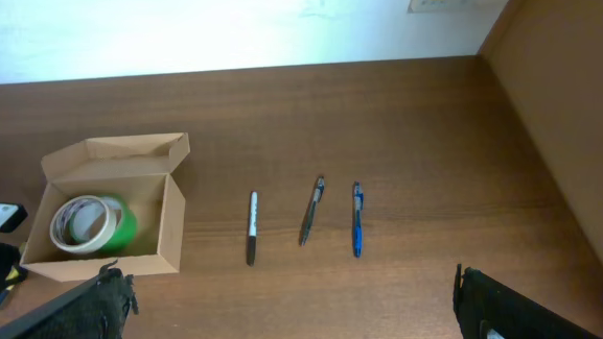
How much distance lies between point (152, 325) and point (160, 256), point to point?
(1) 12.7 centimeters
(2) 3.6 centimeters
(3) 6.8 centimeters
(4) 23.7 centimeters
(1)
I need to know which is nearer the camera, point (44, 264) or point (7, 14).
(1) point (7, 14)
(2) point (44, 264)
(2)
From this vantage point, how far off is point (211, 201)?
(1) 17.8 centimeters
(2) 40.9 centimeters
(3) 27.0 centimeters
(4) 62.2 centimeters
(4)
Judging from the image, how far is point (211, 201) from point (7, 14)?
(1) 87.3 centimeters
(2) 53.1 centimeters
(2)
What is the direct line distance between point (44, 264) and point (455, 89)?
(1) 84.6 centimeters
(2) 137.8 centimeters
(1)
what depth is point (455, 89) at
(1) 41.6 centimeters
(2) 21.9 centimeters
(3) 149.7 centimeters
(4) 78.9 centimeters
(4)
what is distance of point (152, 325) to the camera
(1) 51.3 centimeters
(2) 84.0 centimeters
(1)
